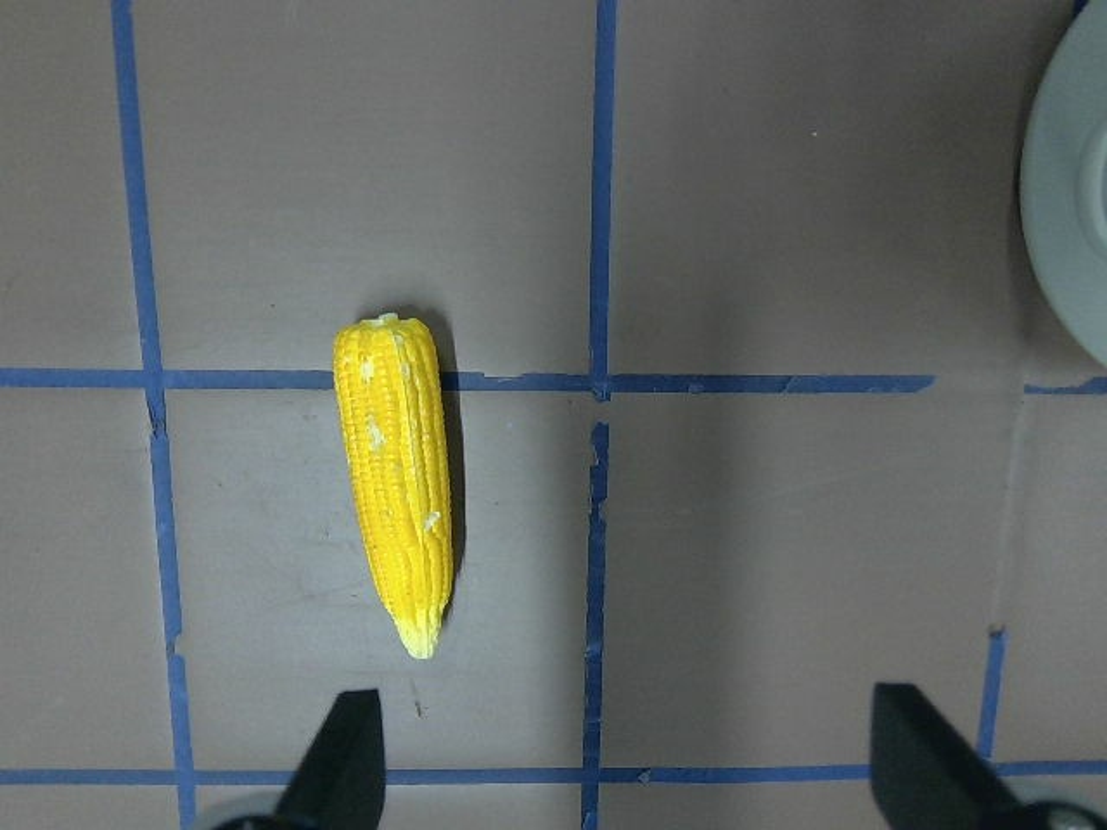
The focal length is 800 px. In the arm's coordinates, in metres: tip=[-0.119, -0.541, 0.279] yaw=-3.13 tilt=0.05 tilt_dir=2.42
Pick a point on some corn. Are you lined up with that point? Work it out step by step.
Corn: at (386, 363)
Where the gripper would land: (563, 446)
Gap right in the image ≈ -0.085 m
Gap up in the image ≈ 0.052 m
Image right, in the arm's axes = (cos(yaw), sin(yaw)) = (cos(-3.13), sin(-3.13)) = (-1.000, -0.012)
Image up, in the arm's axes = (-sin(yaw), cos(yaw)) = (0.012, -1.000)
Move = gap right × image right + gap up × image up = -0.085 × (-1.000, -0.012) + 0.052 × (0.012, -1.000) = (0.086, -0.051) m
Goal = tip + move = (-0.119, -0.541) + (0.086, -0.051) = (-0.033, -0.592) m
Distance to move = √(0.086² + (-0.051)²) = 0.100 m
Lined up (within 0.02 m)? 0.100 ≥ 0.02, so no
